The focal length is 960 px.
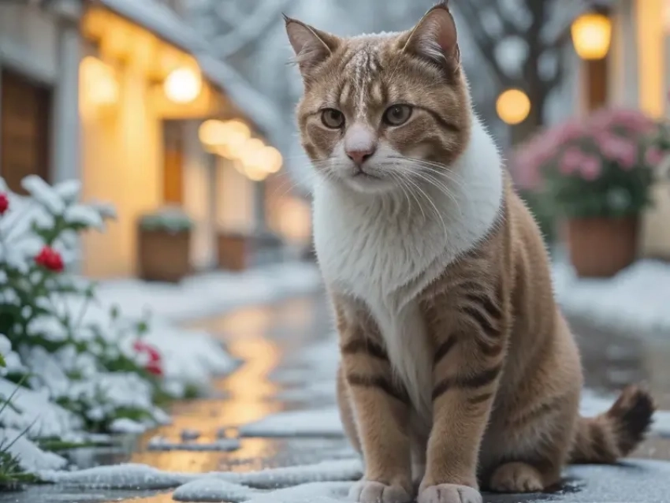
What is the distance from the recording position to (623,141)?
12.0 meters

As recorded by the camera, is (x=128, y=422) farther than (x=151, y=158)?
No

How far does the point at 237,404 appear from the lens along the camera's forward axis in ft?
16.1

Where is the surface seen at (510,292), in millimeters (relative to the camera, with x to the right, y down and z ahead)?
(499, 118, 2727)

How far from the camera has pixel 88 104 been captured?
1340 cm

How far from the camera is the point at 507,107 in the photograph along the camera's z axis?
66.9 feet

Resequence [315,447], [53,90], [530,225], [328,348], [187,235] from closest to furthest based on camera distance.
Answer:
[530,225], [315,447], [328,348], [53,90], [187,235]

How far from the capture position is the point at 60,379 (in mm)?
3877

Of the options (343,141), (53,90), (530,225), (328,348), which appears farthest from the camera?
(53,90)

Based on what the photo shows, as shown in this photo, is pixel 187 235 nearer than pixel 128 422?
No

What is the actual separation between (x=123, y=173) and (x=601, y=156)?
282 inches

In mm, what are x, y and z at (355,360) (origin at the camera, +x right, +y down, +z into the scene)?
(58, 317, 2787)

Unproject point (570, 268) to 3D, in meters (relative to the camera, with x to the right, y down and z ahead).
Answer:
(3.33, 0.24, 13.56)

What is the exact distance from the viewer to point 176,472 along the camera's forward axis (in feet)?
10.1

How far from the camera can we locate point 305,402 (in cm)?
491

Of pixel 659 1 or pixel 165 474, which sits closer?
pixel 165 474

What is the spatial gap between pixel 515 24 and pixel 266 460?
1975 cm

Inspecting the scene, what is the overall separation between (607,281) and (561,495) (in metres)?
9.64

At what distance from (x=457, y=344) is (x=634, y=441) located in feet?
3.03

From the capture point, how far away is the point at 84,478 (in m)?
2.97

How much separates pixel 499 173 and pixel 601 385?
2.68 meters

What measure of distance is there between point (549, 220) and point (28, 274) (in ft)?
43.7

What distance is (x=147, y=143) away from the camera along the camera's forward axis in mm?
16141
